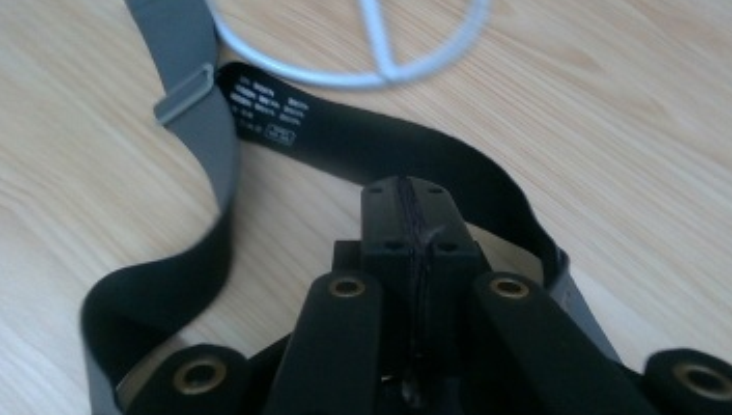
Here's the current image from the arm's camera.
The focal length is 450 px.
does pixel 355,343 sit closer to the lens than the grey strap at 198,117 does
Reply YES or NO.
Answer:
YES
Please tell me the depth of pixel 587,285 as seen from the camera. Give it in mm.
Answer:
174
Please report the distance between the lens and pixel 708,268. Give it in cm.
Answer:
18.3
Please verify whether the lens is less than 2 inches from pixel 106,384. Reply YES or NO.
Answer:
NO
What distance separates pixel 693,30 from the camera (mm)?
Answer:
233
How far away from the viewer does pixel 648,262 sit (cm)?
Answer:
18.0
